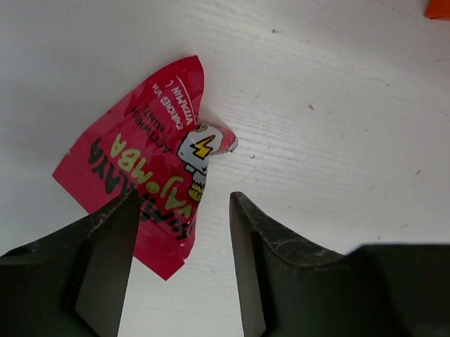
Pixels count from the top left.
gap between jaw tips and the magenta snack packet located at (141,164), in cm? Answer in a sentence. I estimate 2.6 cm.
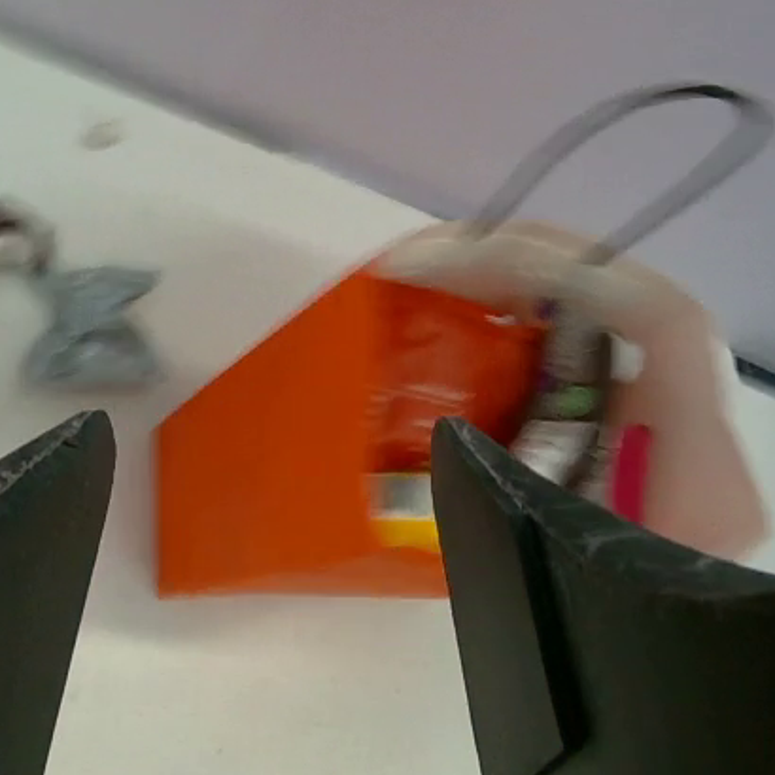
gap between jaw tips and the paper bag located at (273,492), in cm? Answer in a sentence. I estimate 18.9 cm.
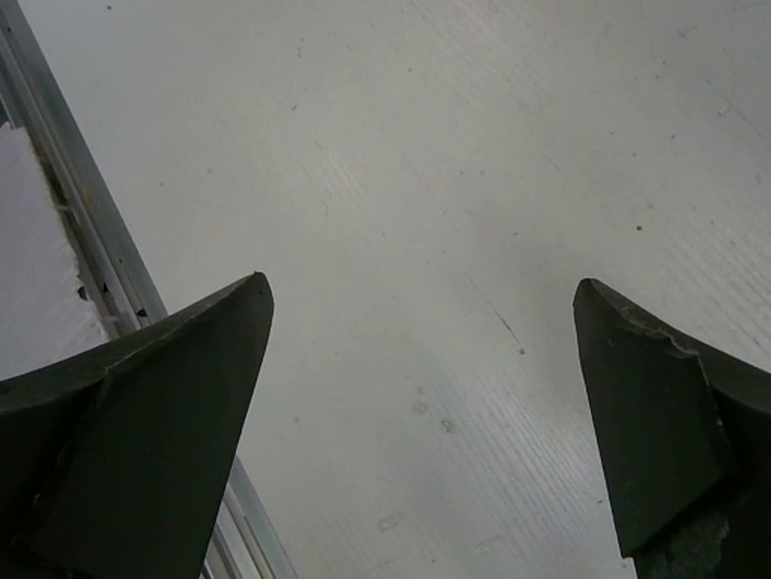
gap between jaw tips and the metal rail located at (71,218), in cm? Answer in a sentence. I estimate 35.2 cm.
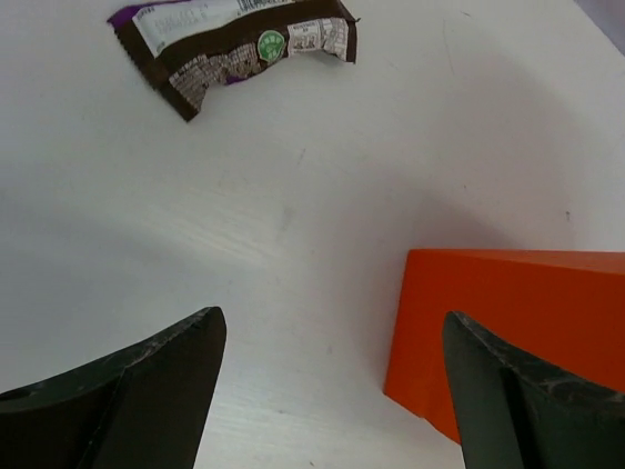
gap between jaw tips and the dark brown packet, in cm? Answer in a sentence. I estimate 17.2 cm.
